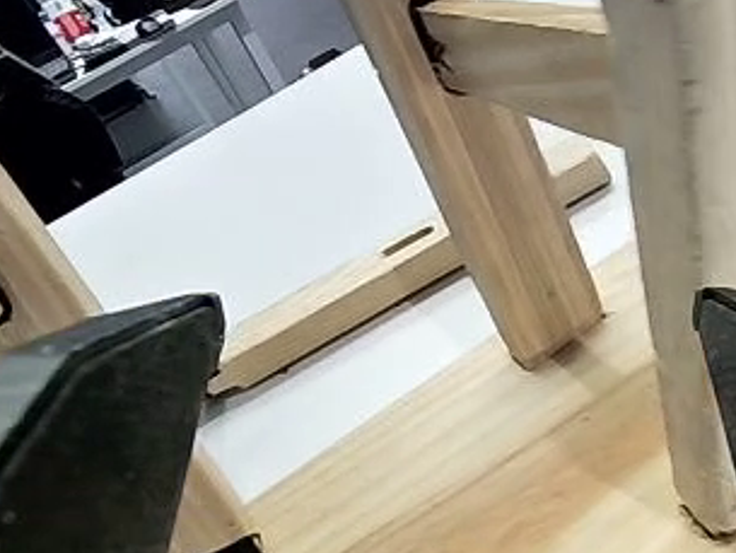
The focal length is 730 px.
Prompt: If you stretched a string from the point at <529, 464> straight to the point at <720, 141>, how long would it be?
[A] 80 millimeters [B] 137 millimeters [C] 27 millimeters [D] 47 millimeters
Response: [B]

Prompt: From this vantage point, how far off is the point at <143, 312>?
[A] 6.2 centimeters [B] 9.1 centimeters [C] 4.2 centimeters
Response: [B]

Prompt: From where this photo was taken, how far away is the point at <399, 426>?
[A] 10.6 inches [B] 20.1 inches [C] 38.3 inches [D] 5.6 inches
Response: [A]

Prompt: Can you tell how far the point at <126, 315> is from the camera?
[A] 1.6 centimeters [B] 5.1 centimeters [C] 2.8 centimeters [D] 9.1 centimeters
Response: [D]

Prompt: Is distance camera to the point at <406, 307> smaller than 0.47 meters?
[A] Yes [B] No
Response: [A]

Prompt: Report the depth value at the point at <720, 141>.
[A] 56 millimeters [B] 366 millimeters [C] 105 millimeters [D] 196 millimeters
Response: [C]

